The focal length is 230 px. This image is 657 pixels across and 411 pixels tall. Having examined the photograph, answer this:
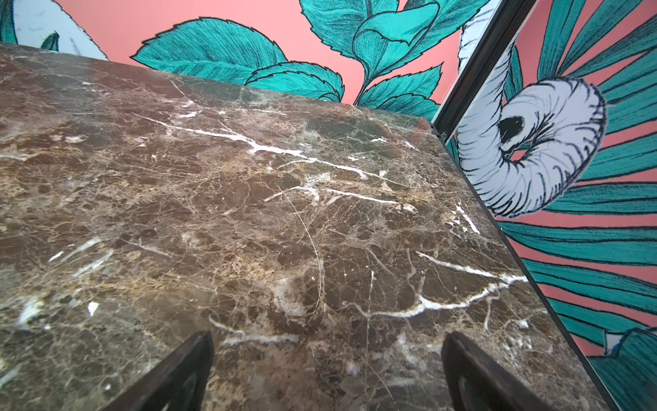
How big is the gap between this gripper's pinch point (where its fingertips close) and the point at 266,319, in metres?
0.080

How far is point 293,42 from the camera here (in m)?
0.363

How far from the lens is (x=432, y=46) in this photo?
0.378 metres

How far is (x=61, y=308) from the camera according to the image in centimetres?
14.1

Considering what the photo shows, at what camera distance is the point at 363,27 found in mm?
356

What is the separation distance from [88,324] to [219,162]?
0.158 metres

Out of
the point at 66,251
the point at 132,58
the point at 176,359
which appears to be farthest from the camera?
the point at 132,58

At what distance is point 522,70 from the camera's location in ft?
1.088

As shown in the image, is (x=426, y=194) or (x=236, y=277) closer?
(x=236, y=277)

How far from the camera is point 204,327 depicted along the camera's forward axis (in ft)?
0.492

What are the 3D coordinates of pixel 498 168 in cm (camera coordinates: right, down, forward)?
(26.7, -6.5, 35.5)

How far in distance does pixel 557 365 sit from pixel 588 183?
18.8 cm

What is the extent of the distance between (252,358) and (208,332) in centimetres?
6.9

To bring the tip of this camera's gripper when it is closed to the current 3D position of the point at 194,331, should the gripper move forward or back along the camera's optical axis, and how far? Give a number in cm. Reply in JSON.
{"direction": "forward", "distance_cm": 5.3}

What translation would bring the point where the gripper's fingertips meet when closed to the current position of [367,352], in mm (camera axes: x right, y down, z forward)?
(30, 40, 67)

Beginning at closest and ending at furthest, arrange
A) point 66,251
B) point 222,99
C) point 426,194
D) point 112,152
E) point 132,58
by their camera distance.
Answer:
point 66,251
point 112,152
point 426,194
point 222,99
point 132,58

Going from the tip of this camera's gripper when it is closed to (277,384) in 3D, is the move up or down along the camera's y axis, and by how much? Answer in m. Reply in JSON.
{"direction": "down", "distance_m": 0.046}

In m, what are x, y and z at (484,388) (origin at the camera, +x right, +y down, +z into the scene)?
(0.047, 0.049, 0.069)

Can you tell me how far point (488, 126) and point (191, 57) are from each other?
0.492 m

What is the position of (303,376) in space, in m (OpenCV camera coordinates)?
(-0.014, 0.096, 0.145)

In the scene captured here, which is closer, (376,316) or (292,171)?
(376,316)

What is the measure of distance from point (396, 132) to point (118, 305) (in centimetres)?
37.3

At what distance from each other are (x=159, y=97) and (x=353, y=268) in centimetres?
31.6

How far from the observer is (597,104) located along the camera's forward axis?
24.9 cm

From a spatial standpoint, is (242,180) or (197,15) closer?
(242,180)

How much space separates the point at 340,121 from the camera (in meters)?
0.353

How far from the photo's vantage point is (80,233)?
0.561 ft
